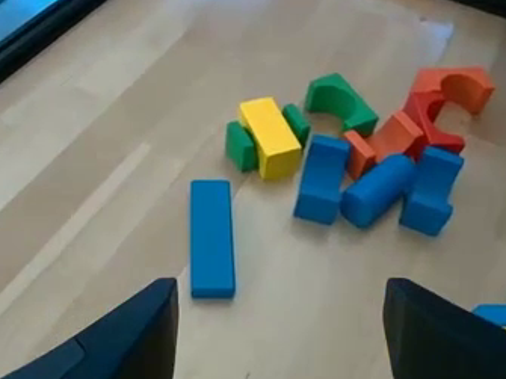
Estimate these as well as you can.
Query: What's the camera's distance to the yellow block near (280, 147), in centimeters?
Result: Maybe 37.1 cm.
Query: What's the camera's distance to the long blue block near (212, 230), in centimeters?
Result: Maybe 34.2 cm.
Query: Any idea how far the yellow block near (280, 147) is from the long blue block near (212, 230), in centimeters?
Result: Approximately 8.5 cm.
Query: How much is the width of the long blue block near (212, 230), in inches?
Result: My estimate is 1.1 in.
